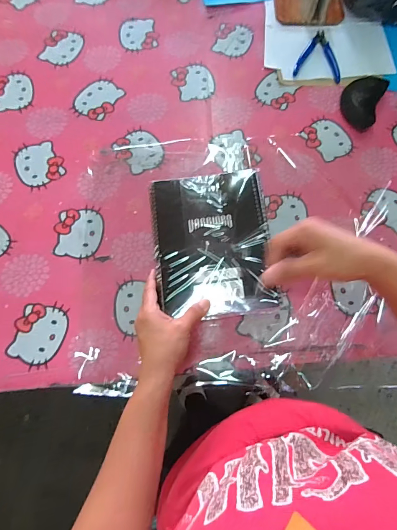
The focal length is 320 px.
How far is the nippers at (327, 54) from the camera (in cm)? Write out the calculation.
Edges: (318, 30), (338, 84)
True span ≈ 10.6 cm
Apparent span = √((338 − 318)² + (84 − 30)²) = 58 px
Distance from the camera = focal length × true span / apparent span = 320 × 10.6 / 58 = 58.5 cm
